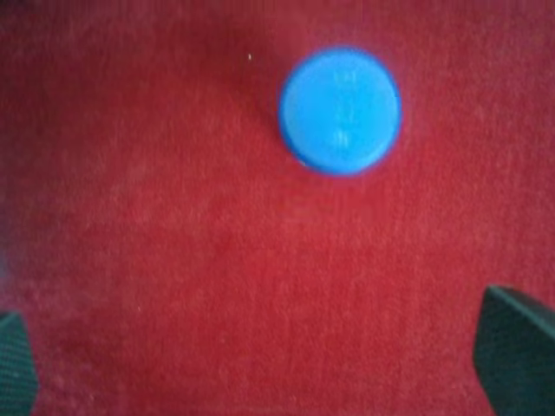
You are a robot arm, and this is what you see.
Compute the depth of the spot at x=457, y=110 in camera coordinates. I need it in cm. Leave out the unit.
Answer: 38.4
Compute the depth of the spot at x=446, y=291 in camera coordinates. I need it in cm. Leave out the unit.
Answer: 39.8
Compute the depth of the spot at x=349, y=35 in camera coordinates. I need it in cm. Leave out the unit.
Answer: 38.2
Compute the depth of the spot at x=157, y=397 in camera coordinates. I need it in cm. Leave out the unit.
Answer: 41.6
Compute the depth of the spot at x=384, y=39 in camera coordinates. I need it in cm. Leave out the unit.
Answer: 38.2
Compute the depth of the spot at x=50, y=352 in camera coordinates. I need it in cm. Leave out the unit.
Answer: 41.5
